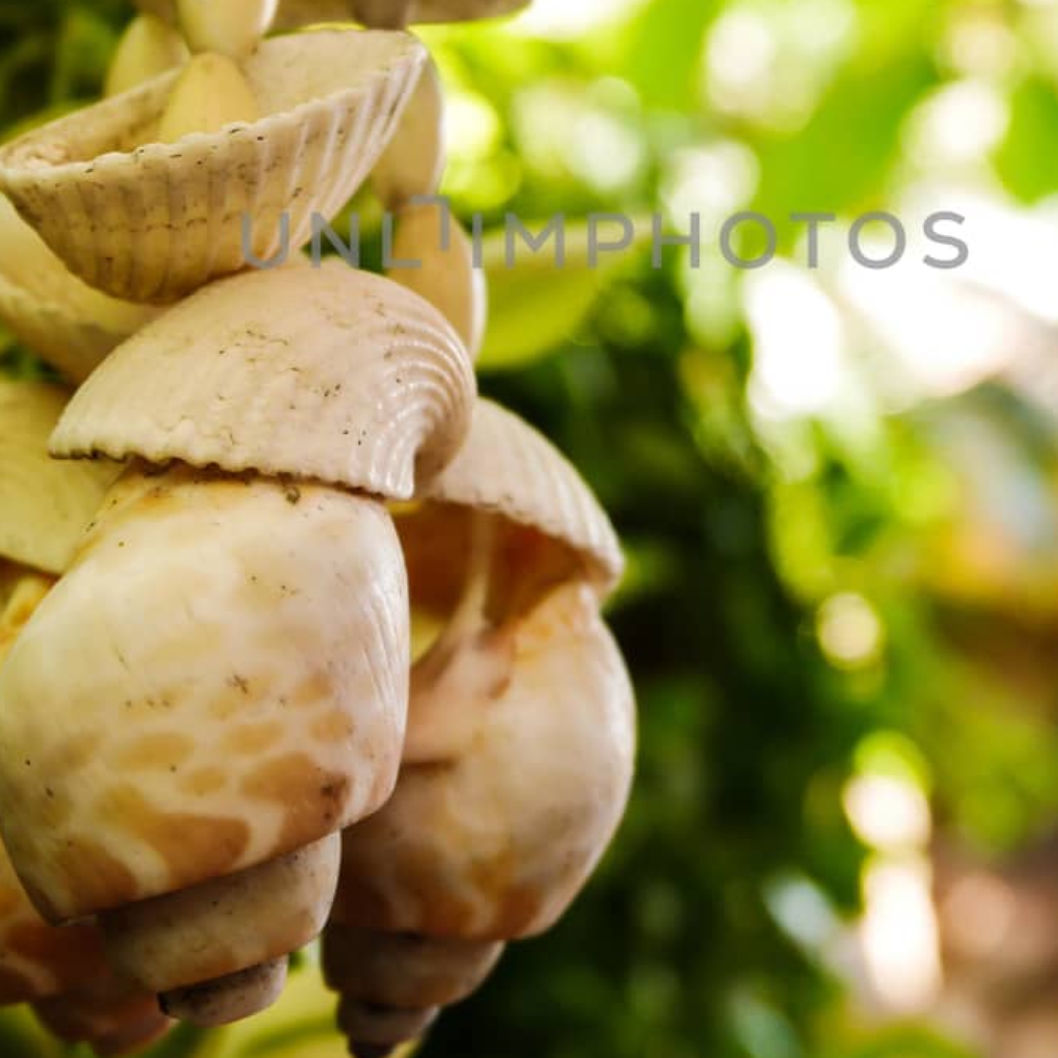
Along the camera's viewing axis, the seashell seen at (202, 722) is 7 inches out.
